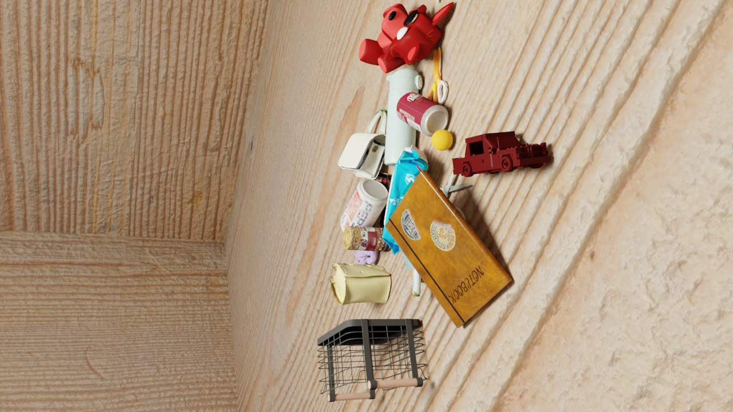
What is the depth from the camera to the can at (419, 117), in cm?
104.4
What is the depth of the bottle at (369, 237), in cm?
120.8
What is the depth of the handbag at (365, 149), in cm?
130.0
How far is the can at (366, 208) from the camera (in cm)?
123.6
